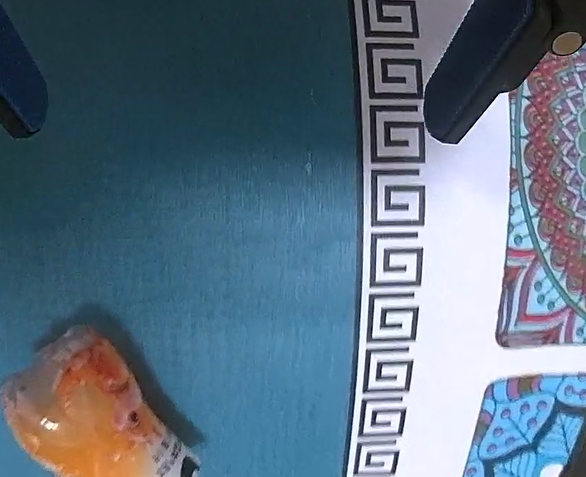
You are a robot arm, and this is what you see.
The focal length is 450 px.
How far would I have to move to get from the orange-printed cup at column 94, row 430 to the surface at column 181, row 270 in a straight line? 75 millimeters
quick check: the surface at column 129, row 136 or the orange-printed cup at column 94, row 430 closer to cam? the orange-printed cup at column 94, row 430
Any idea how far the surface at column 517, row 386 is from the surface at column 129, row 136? 209 millimeters
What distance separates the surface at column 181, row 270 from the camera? 184 millimeters
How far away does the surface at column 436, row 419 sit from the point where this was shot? 193 millimeters
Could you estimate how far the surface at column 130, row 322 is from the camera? 190 millimeters
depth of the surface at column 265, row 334 188 millimeters
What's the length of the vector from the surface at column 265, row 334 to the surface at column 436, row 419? 92 millimeters
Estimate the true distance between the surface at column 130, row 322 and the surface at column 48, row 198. 68 millimeters
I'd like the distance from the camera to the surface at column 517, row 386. 188 millimeters
